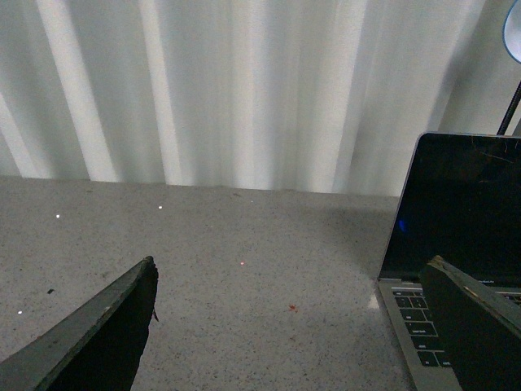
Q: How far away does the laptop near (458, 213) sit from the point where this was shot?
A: Roughly 380 millimetres
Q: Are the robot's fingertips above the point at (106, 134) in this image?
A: No
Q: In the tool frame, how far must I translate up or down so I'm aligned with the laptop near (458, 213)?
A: Down by 134 millimetres
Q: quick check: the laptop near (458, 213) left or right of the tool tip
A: Right
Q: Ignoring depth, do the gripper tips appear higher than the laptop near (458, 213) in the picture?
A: No
